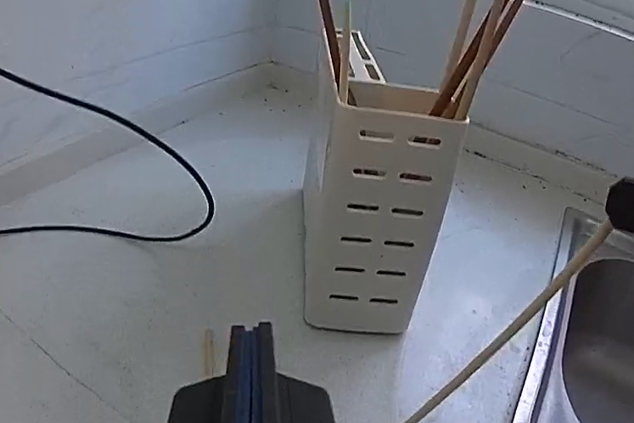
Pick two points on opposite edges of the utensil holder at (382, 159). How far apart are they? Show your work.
Physical size ≈ 17.1 cm
Opposite edges: (364, 332), (393, 85)
Size in the image = √((393 - 364)² + (332 - 85)²) = 249 px
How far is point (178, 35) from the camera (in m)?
0.607
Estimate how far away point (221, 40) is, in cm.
68.3
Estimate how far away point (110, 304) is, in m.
0.376
